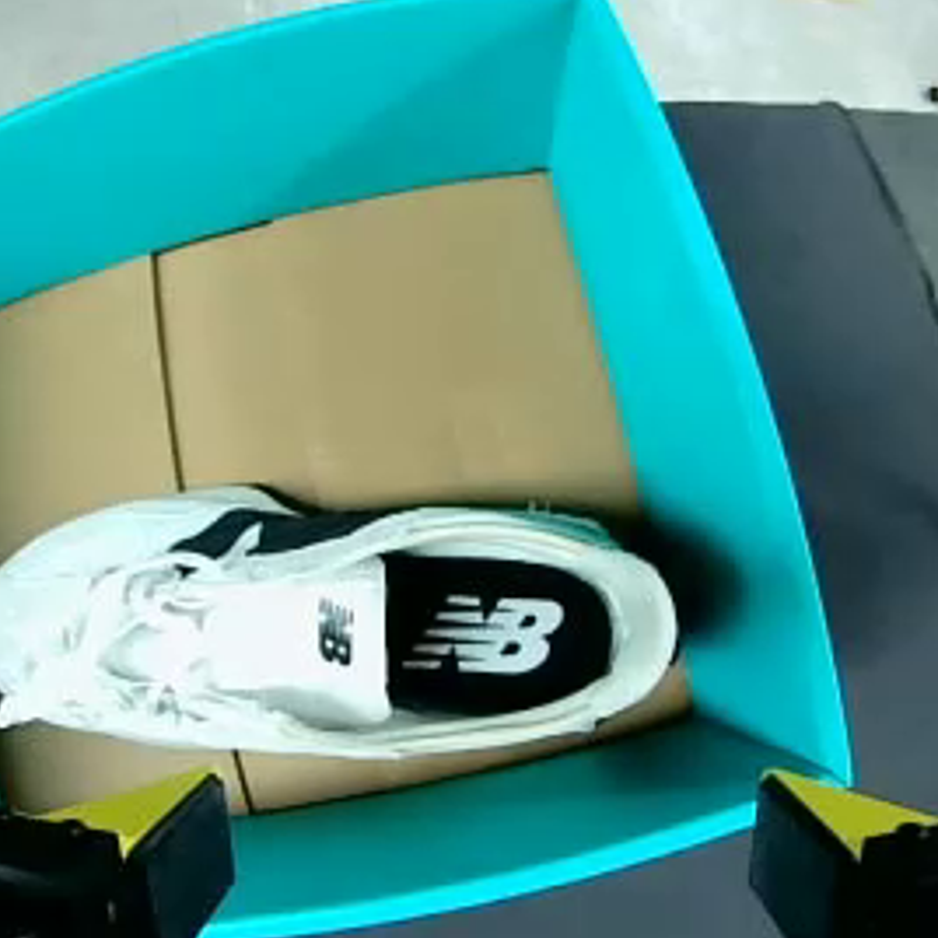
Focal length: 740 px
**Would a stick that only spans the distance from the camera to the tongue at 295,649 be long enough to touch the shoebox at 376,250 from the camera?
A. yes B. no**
B.

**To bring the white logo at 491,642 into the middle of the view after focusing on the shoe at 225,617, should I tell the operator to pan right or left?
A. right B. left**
A.

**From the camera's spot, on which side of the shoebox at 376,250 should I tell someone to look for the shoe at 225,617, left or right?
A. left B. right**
A.

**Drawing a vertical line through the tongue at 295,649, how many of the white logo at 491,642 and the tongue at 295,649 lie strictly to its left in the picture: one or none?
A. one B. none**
B.

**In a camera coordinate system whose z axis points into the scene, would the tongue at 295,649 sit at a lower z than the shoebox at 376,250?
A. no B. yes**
B.

